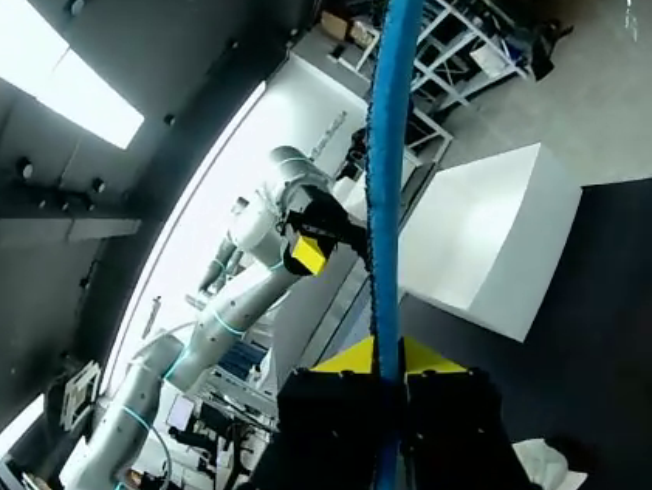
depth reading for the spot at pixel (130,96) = 9.7 feet.
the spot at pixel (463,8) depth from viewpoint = 7.6 feet.
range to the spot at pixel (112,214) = 11.7 feet.
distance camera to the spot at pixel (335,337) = 4.1 feet.
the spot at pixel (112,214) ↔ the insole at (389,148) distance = 14.8 feet.
